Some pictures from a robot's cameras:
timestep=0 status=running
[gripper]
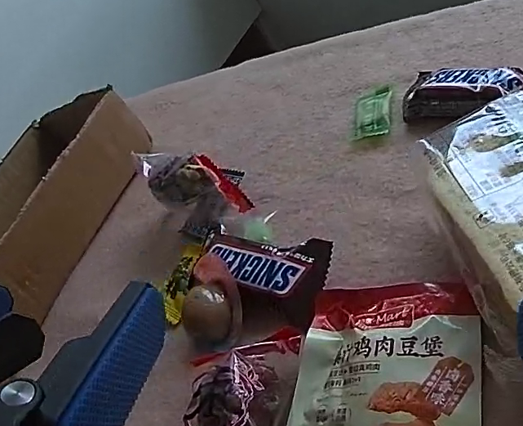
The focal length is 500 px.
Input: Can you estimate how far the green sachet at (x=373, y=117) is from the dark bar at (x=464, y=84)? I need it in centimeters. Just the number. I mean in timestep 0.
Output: 6.3
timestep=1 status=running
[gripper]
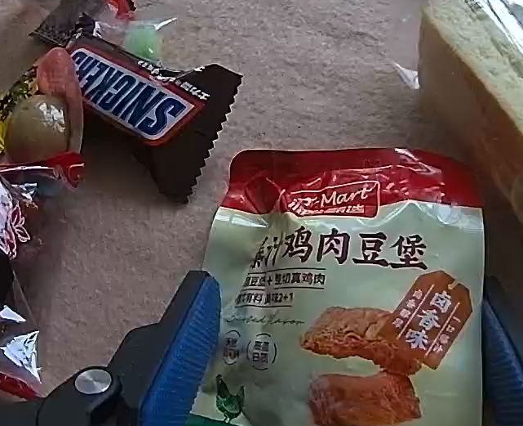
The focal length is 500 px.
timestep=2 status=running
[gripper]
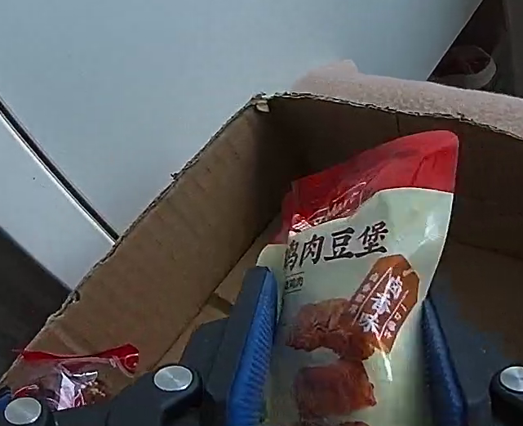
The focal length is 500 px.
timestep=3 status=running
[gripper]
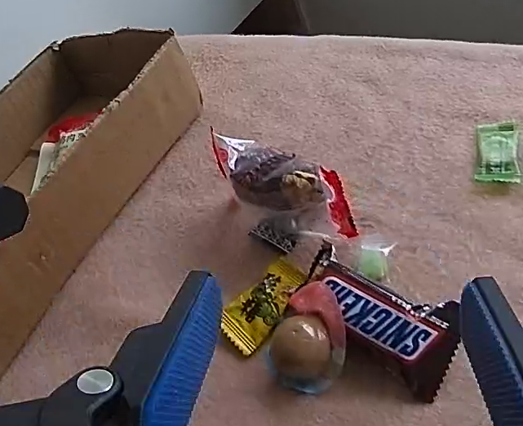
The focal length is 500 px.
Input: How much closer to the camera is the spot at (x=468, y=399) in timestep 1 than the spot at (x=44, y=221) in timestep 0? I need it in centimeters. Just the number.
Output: 24.9
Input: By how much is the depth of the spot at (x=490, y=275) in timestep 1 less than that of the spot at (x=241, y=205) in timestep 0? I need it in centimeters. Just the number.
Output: 17.6
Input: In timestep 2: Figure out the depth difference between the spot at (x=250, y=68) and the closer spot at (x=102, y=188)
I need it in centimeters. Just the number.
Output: 5.2
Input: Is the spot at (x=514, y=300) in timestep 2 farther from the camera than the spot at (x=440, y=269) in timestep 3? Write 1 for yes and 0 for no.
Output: 0
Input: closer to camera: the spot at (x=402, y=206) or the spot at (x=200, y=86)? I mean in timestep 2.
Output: spot at (x=402, y=206)
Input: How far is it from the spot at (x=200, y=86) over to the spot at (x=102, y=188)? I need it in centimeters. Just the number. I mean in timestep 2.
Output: 8.7
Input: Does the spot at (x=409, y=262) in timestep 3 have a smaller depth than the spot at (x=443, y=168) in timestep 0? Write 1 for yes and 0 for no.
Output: 0
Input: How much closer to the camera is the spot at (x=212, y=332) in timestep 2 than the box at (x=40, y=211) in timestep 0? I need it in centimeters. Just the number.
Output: 23.8
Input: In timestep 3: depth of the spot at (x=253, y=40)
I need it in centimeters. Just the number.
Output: 41.4
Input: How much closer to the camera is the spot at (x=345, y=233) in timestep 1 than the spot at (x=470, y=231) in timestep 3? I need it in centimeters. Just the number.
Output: 11.5
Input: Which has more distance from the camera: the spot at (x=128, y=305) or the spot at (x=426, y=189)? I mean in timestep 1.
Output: spot at (x=128, y=305)
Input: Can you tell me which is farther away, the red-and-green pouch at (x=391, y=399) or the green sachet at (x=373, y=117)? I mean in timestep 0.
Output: green sachet
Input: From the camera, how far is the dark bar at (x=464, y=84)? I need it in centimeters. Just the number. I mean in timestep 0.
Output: 23.5
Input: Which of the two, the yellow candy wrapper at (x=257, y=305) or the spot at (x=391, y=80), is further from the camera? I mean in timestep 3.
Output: spot at (x=391, y=80)
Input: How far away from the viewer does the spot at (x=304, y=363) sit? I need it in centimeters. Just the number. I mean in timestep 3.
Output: 20.0
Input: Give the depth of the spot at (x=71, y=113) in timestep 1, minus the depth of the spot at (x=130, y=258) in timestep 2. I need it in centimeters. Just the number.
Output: -6.4
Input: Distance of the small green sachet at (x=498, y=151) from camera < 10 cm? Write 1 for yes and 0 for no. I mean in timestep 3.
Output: 0
